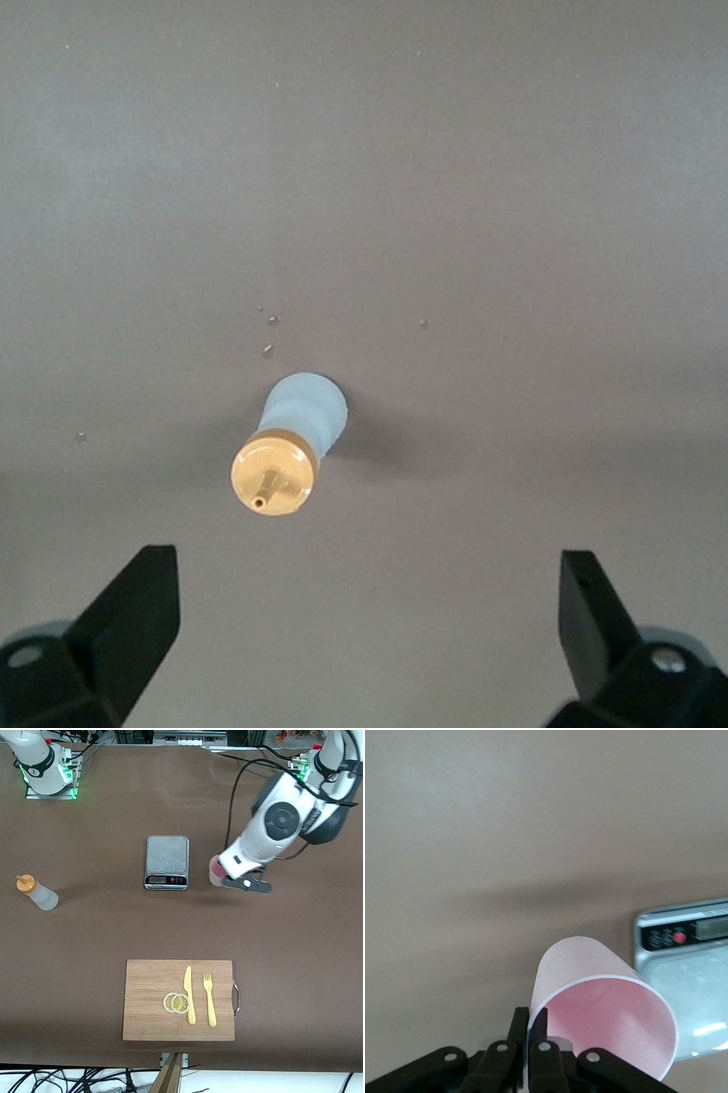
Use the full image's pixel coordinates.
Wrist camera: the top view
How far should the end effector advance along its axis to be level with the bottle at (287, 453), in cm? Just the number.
24.3
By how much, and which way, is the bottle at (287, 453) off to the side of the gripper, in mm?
left 69
